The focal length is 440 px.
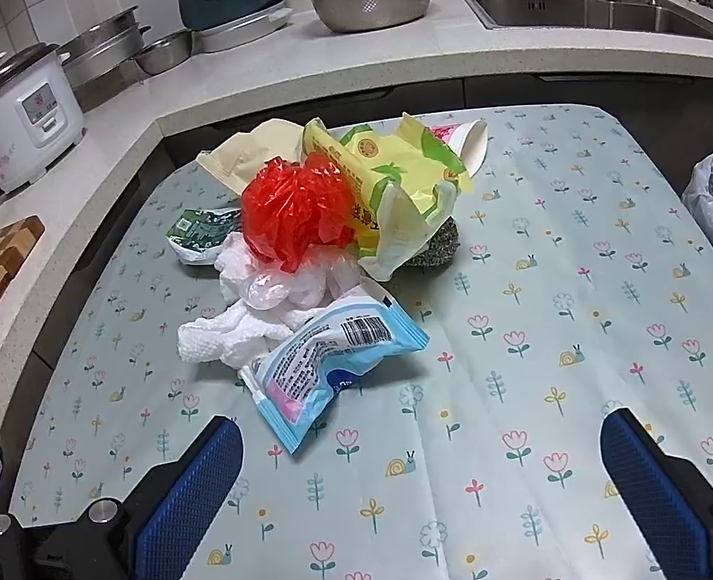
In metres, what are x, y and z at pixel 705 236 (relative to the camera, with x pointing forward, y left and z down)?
(0.312, -0.321, -0.050)

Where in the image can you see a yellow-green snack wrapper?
(395,173)

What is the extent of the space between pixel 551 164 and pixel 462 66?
23.8 cm

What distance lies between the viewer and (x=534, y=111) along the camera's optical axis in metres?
0.52

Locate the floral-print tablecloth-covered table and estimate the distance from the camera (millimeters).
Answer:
(487, 537), 215 millimeters

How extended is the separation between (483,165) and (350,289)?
0.24 meters

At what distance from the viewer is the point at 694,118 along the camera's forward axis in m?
0.56

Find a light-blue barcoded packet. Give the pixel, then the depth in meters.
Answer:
(330, 358), 0.286 meters

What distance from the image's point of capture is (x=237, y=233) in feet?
1.27

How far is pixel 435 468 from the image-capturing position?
253 millimetres

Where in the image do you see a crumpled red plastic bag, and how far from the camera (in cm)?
(295, 208), 28.7 cm

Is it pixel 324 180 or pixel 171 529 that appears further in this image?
pixel 324 180

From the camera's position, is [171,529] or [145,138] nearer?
[171,529]

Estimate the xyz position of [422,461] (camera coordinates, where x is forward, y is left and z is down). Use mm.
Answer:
(258, -39, 107)

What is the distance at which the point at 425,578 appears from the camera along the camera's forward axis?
0.21m

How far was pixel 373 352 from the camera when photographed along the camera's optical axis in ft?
0.91

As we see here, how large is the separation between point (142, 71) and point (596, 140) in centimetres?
102.5

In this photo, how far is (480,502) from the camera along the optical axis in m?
0.23

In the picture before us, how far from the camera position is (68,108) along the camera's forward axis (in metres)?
0.65

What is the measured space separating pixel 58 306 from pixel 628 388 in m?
0.58

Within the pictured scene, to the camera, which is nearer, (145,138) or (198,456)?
(198,456)
